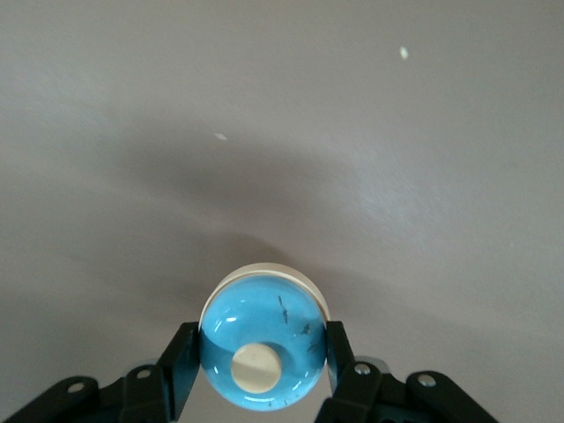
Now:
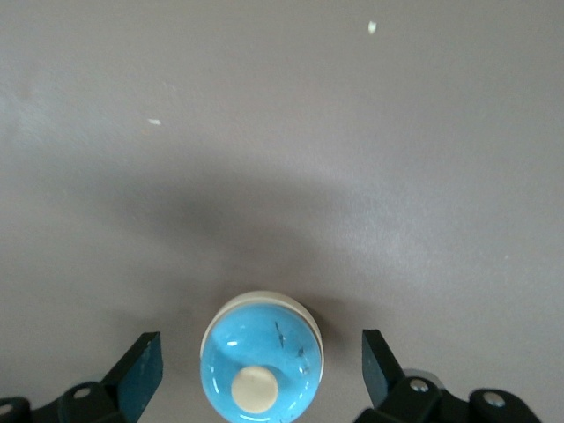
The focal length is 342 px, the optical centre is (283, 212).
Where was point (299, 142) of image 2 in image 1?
[341, 152]
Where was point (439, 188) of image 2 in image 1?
[457, 189]
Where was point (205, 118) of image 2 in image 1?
[263, 133]
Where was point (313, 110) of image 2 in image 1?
[353, 125]
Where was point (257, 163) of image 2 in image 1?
[307, 170]
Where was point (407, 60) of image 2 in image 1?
[433, 81]
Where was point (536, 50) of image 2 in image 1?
[543, 71]
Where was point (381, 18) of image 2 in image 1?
[412, 47]
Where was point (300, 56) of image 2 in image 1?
[342, 79]
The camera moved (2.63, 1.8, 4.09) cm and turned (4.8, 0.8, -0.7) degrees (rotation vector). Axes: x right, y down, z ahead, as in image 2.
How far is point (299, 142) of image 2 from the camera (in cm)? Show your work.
In image 1: (341, 152)
Lens distortion: small
Without the rotation = (341, 152) rotated by (-4.8, -0.8, 0.7) degrees = (336, 182)
Shift in y = 182 - 142 = 40 px
Pixels from centre = 182 - 212 = -30 px
Depth = (focal length × move down - pixels from centre × move ahead) / shift = (342 × 1.8 - (-30) × 4.09) / 40 = (615.6 - (-122.7)) / 40 = 738.3 / 40 = 18.5 cm
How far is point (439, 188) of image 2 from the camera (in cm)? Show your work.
In image 1: (457, 189)
Lens distortion: small
Without the rotation = (457, 189) rotated by (-4.8, -0.8, 0.7) degrees = (451, 220)
Shift in y = 220 - 188 = 32 px
Pixels from centre = 220 - 212 = 8 px
Depth = (focal length × move down - pixels from centre × move ahead) / shift = (342 × 1.8 - 8 × 4.09) / 32 = (615.6 - 32.72) / 32 = 582.88 / 32 = 18.2 cm
